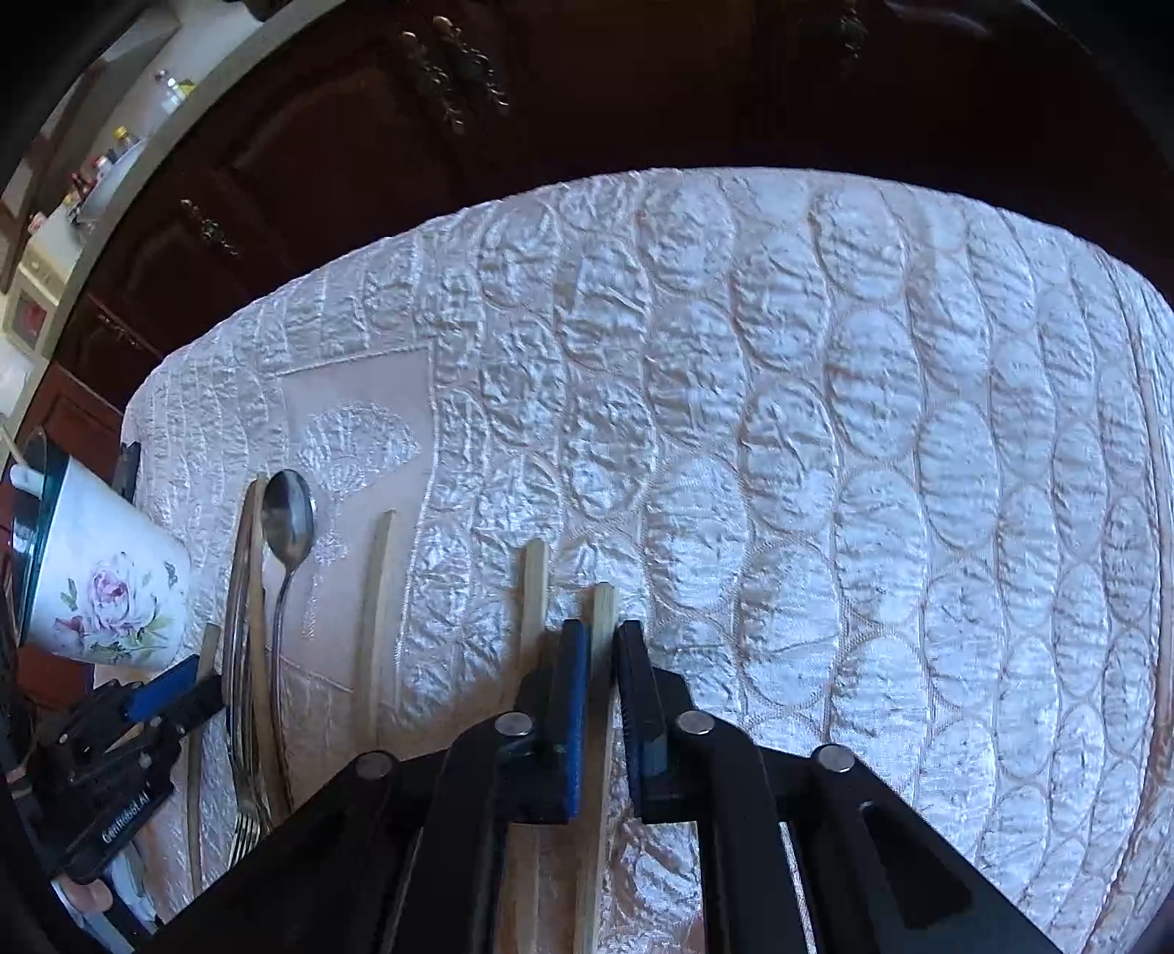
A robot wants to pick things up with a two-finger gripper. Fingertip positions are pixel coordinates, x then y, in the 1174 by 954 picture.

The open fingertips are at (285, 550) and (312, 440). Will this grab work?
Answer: No

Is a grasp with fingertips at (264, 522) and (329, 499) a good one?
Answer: Yes

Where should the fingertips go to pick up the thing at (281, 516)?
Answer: [[253, 517], [347, 506]]

